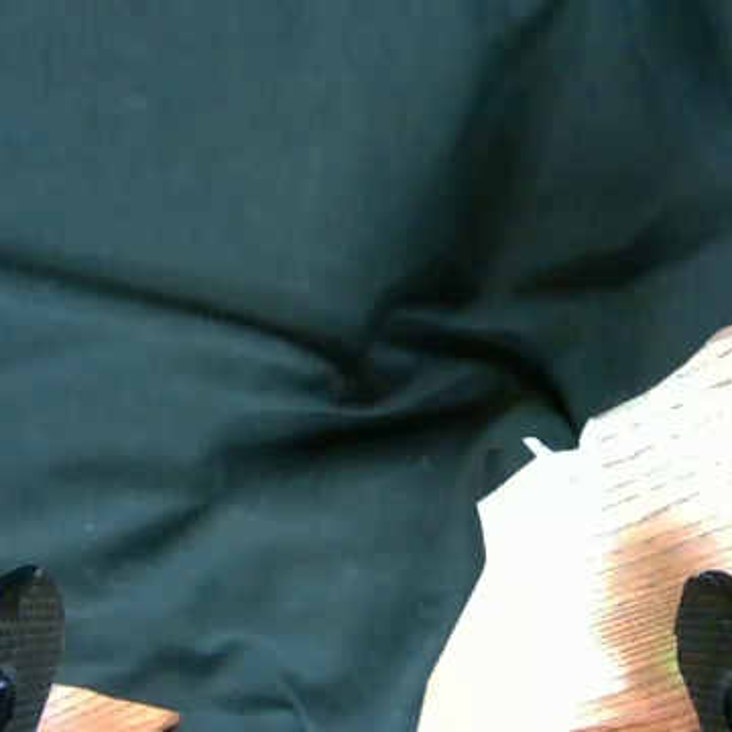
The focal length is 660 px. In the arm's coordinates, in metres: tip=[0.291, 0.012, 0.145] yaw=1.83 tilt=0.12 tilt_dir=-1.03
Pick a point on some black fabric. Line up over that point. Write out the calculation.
Black fabric: at (358, 232)
Where the gripper would land: (419, 270)
Error right in the picture ≈ -0.021 m
Error up in the picture ≈ 0.013 m
Picture right, in the arm's axes = (cos(yaw), sin(yaw)) = (cos(1.83), sin(1.83)) = (-0.256, 0.967)
Picture up, in the arm's axes = (-sin(yaw), cos(yaw)) = (-0.967, -0.256)
Move = error right × picture right + error up × picture up = -0.021 × (-0.256, 0.967) + 0.013 × (-0.967, -0.256) = (-0.007, -0.024) m
Goal = tip + move = (0.291, 0.012) + (-0.007, -0.024) = (0.284, -0.012) m
Distance to move = √((-0.007)² + (-0.024)²) = 0.025 m
Lined up to begin with (within 0.02 m)? 0.025 ≥ 0.02, so no
